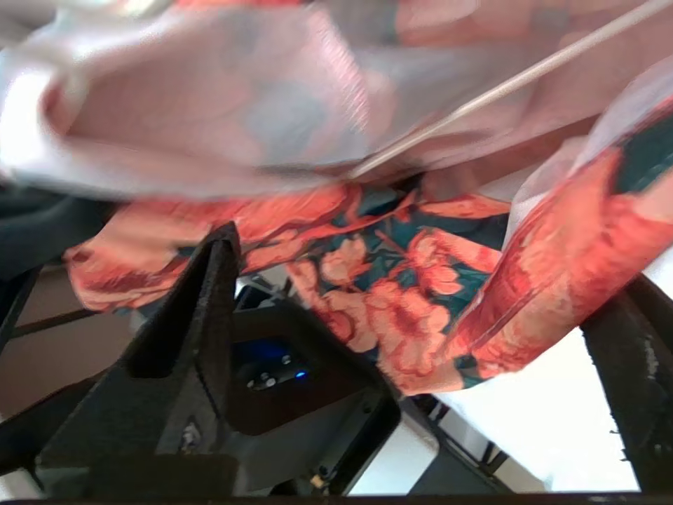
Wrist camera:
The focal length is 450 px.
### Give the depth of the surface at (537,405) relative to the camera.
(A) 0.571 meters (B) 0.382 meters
B

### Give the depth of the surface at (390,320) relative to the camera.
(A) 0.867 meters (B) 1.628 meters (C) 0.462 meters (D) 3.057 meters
C

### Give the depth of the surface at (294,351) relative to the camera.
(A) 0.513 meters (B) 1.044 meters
A

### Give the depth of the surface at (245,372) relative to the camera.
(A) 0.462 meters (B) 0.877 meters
A

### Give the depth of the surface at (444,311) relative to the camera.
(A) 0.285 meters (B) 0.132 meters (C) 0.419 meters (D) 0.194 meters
C

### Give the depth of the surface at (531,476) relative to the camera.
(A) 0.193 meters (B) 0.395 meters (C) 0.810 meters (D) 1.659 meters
B

